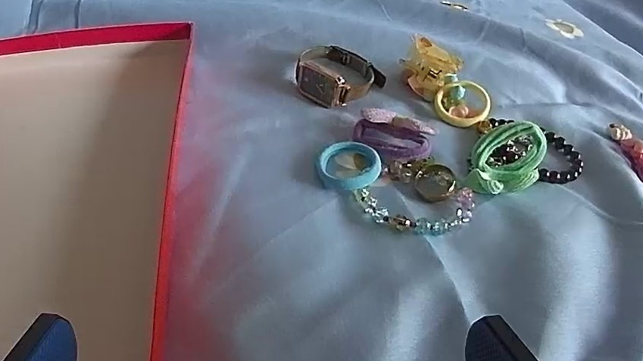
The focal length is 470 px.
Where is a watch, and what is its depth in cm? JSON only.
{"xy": [319, 82], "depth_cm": 30.6}
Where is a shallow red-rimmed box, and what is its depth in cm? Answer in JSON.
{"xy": [17, 195], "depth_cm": 24.8}
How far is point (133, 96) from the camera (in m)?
0.316
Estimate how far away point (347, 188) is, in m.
0.245
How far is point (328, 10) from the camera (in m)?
0.393
